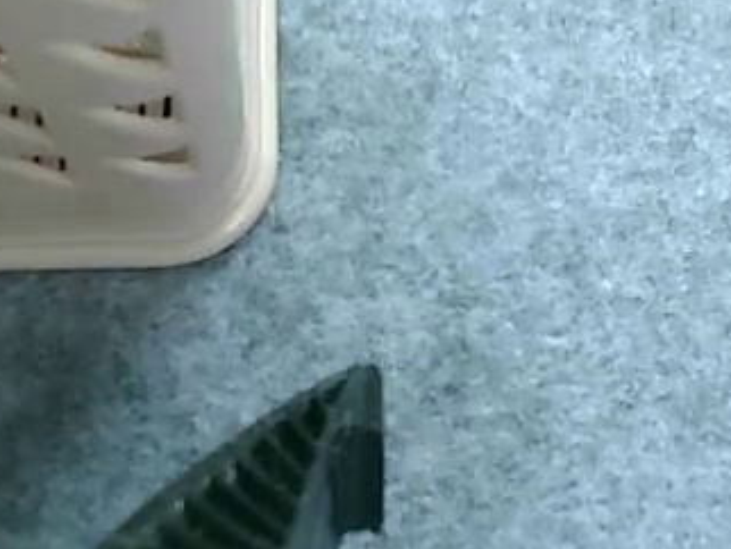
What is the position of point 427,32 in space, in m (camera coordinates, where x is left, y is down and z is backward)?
(-0.011, -0.045, -0.188)

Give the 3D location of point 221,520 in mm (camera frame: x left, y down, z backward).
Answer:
(12, 21, -91)

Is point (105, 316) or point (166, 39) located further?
point (105, 316)

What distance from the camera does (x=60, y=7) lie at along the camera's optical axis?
10.2cm

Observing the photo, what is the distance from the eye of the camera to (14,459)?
0.162 metres

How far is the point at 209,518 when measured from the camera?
91 mm

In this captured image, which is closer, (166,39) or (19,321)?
(166,39)

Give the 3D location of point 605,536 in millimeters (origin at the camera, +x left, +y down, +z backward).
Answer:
(-38, 41, -164)

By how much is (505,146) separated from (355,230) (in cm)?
3.2

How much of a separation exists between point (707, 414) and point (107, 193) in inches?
4.03

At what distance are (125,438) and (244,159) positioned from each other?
4.6 cm

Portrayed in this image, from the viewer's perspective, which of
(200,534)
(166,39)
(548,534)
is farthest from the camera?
(548,534)

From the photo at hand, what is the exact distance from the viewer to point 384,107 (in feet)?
0.599

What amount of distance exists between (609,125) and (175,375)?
8.8 centimetres

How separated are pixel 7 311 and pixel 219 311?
0.105ft

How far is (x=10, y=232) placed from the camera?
0.162 metres

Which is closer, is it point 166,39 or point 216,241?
point 166,39

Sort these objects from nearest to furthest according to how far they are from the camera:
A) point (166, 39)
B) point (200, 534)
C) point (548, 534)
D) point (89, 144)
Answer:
point (200, 534) → point (166, 39) → point (89, 144) → point (548, 534)

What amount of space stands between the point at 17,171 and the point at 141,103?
0.025 meters

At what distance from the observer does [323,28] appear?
186mm

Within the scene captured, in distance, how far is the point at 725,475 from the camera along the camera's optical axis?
0.168 m

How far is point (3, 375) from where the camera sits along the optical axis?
165 millimetres

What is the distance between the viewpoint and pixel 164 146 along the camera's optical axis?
5.40 inches
